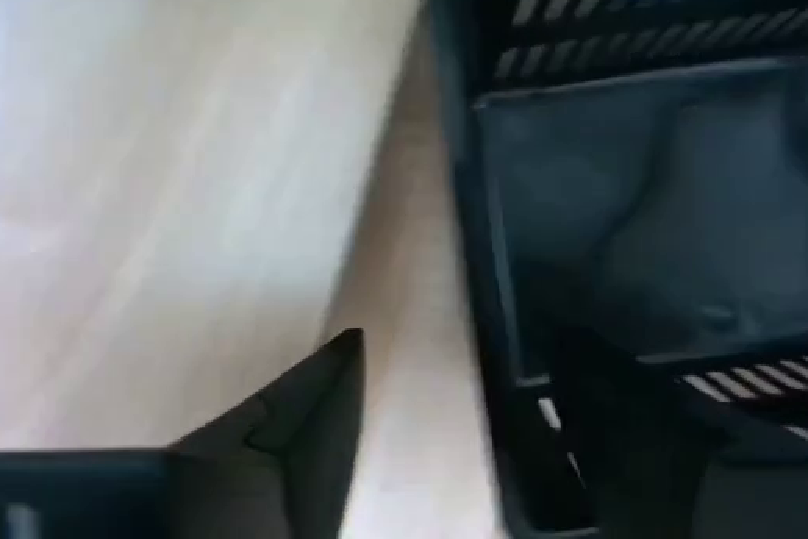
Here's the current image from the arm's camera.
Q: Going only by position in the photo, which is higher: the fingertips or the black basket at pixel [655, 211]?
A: the black basket at pixel [655, 211]
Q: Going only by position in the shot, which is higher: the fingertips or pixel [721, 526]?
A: the fingertips
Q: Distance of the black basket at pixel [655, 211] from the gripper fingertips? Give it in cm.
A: 7 centimeters
